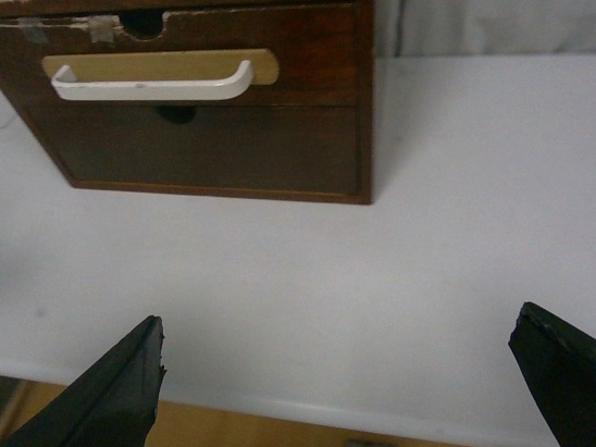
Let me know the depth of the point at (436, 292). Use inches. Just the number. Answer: 14.8
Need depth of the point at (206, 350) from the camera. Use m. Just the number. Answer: 0.359
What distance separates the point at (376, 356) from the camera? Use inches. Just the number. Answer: 13.5
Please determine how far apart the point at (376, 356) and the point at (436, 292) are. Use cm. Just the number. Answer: 8.0
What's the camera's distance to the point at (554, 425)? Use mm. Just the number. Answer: 90
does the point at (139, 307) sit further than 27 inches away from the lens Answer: No
